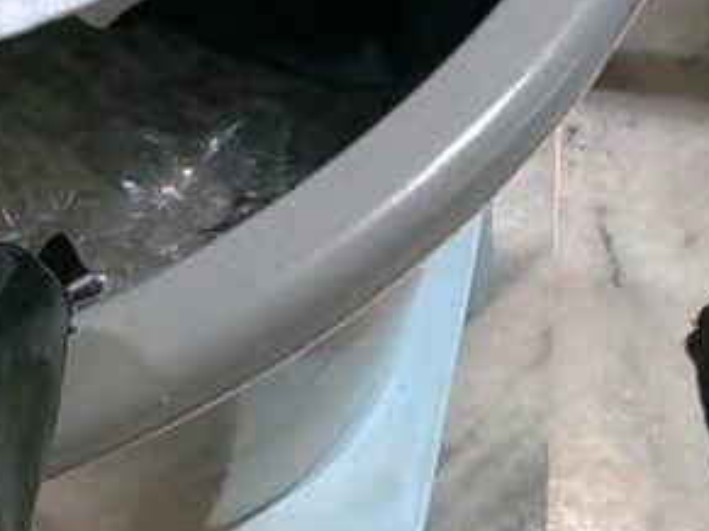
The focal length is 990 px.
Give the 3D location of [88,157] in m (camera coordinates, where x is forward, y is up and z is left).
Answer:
(0.183, 0.020, 0.050)

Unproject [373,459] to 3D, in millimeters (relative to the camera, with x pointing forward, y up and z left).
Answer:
(395, -79, -8)

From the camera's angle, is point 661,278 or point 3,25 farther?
point 661,278

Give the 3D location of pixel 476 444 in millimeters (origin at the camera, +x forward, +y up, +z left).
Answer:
(642, -119, -81)

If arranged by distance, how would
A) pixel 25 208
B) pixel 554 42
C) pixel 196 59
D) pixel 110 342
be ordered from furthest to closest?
pixel 196 59, pixel 25 208, pixel 554 42, pixel 110 342

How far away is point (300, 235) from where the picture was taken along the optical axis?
0.396 feet

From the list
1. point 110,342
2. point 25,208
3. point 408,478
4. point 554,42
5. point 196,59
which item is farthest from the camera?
point 408,478

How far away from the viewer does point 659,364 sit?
26.00 inches

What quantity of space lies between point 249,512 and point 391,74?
237 millimetres

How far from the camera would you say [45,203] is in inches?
6.97

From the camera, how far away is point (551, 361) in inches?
26.09

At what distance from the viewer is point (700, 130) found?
0.729m

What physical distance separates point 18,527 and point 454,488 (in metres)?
0.566

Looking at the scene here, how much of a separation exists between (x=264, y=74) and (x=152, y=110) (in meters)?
0.024

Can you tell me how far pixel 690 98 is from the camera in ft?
2.426

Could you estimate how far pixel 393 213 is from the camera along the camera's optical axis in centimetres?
12.4

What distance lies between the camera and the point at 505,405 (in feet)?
2.138

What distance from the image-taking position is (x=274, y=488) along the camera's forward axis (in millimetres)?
369

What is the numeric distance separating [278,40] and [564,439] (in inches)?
19.80

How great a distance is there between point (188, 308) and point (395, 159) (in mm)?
33

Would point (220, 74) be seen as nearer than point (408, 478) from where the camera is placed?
Yes

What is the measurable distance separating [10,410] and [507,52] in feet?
0.276

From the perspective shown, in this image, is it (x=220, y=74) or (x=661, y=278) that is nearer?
(x=220, y=74)
